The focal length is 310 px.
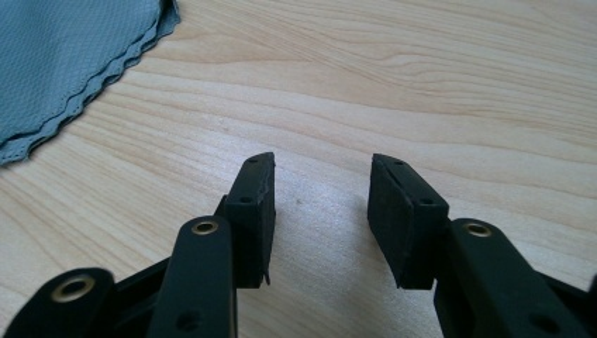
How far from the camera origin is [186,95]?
0.142m

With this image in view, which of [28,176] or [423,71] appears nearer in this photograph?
[28,176]

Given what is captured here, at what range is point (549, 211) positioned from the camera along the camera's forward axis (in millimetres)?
110

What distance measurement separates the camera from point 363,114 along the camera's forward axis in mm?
134

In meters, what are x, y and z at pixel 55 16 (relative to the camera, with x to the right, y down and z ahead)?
(-0.141, -0.088, 0.176)

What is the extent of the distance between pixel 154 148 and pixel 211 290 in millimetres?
92

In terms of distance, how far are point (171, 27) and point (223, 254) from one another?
0.153 meters

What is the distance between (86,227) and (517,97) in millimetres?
186

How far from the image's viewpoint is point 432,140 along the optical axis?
0.127m

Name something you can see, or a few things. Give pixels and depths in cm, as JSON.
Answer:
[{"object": "cloth", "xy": [64, 57], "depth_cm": 15.8}]

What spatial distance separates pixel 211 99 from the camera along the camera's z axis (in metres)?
0.140

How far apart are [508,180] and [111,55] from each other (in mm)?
192

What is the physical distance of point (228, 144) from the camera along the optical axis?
0.127 meters

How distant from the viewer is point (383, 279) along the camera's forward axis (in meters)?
0.098

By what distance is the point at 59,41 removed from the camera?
16.4 cm

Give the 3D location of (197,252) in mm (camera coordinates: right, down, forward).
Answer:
(-20, 17, 61)

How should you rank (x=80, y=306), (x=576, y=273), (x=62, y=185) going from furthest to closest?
(x=62, y=185)
(x=576, y=273)
(x=80, y=306)

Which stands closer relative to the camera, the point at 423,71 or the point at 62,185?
the point at 62,185
